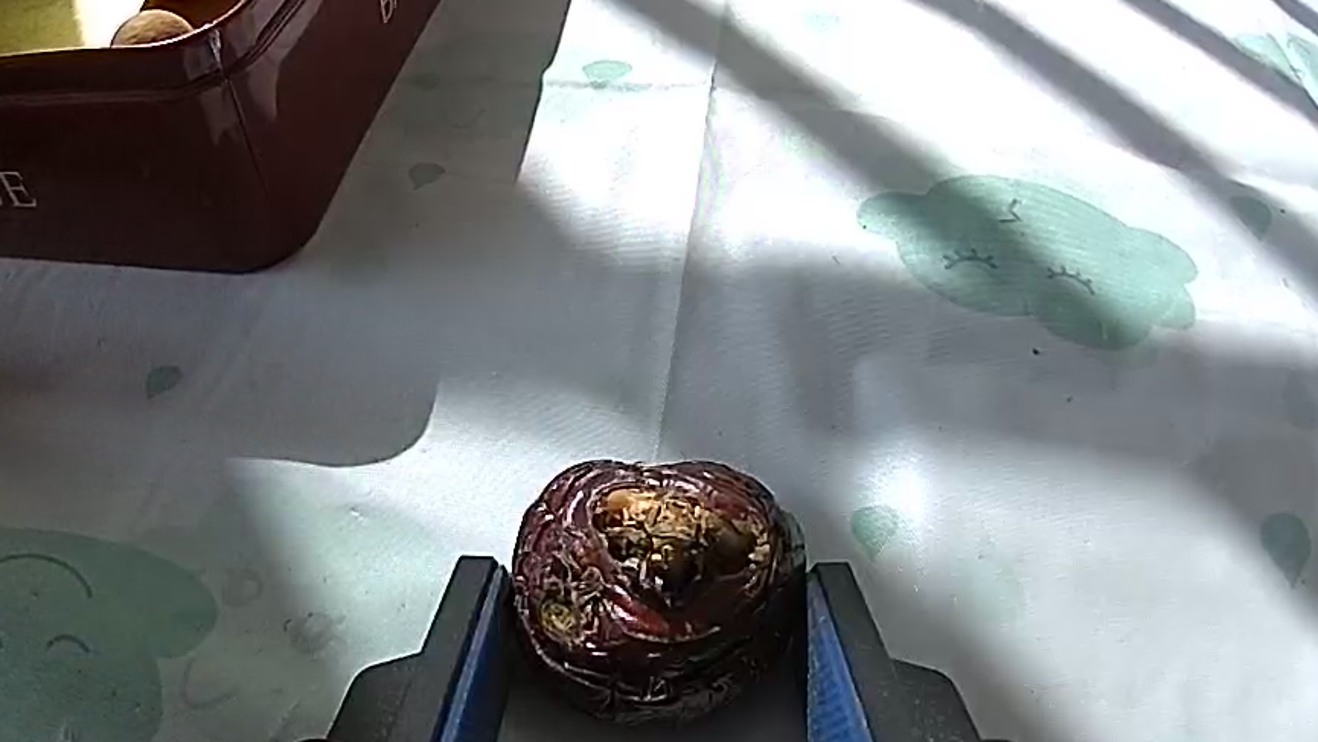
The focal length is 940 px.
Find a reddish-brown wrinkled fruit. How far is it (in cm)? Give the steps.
Pixel: (655, 607)
Edge pixels: (510, 590), (798, 594)
Size in the image = √((798 − 510)² + (594 − 590)²) = 288 px
Real size ≈ 3.5 cm
Distance = focal length × real size / size in the image = 940 × 3.5 / 288 = 11.4 cm
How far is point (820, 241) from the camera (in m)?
0.174
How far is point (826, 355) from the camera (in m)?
0.157
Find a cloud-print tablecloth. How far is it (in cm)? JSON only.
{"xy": [1041, 264], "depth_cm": 17.2}
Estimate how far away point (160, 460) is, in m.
0.141
